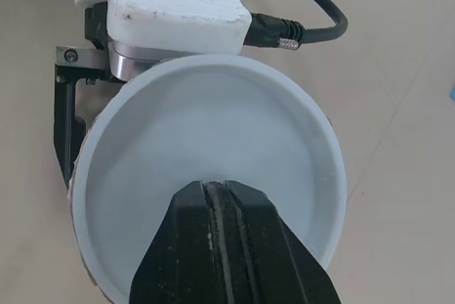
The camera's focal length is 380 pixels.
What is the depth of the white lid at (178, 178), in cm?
9.8
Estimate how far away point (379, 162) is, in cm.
27.3
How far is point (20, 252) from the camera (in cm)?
20.7
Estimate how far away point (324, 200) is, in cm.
10.7
